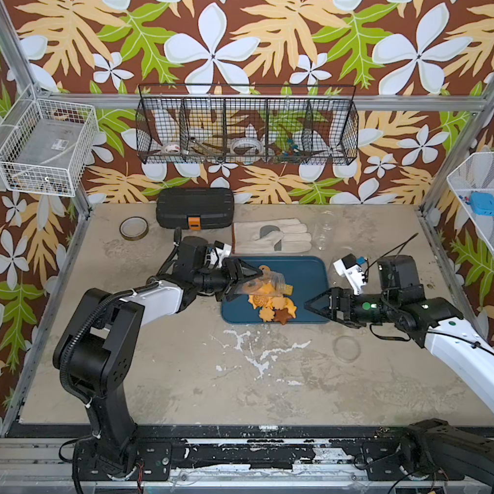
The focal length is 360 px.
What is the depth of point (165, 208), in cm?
115.1
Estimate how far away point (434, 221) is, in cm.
125.5
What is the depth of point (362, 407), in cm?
83.5
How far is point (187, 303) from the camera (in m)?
0.74
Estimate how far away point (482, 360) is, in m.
0.50
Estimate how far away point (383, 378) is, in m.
0.88
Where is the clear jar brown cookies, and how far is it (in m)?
(324, 234), 1.115 m
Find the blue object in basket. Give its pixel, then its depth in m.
(483, 203), 0.878 m
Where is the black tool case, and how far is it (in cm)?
(190, 209), 115.6 cm
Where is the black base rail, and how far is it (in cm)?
(268, 454), 77.1 cm
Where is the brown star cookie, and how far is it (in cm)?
(281, 315), 95.4 cm
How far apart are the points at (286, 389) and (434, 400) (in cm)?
34.6
